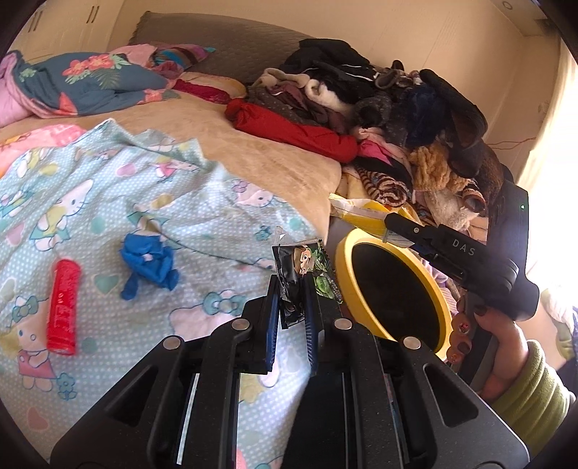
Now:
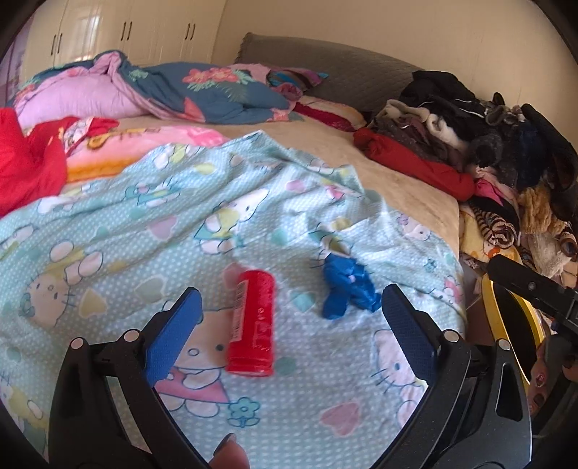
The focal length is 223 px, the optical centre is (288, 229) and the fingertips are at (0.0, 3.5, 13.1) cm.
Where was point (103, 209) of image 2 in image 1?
out of view
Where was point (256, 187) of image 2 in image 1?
[86, 179]
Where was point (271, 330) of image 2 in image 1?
[70, 312]
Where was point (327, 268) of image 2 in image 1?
[122, 250]
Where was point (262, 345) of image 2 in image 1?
[60, 325]
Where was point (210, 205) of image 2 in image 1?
[48, 204]
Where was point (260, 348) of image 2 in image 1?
[61, 328]
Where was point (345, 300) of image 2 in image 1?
[137, 280]
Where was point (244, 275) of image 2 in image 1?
[56, 265]
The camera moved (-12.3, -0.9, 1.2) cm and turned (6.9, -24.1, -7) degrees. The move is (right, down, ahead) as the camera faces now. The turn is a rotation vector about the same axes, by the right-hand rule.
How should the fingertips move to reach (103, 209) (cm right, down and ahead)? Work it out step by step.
Same point in image 1: out of view, so can't triangulate
Depth ≈ 20.4 cm
Right of the camera ≈ -22.9 cm
Down from the camera ≈ -2.5 cm
From the fingertips = (right, down, depth) - fingertips = (-22.9, -2.5, 20.4) - (0.0, 3.5, 13.1) = (-22.9, -6.0, 7.3) cm
Between the fingers? no
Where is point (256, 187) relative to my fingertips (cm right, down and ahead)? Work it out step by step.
Same point in image 1: (86, 179)
Lens distortion: too large to triangulate
Depth ≈ 30.8 cm
Right of the camera = (x - centre x) * depth / focal length = (256 - 288) * 30.8 / 223 = -4.4 cm
Down from the camera = (y - centre y) * depth / focal length = (187 - 229) * 30.8 / 223 = -5.8 cm
From the fingertips = (right, down, depth) - fingertips = (-4.4, -5.8, 30.8) - (0.0, 3.5, 13.1) = (-4.4, -9.3, 17.7) cm
Between the fingers? no
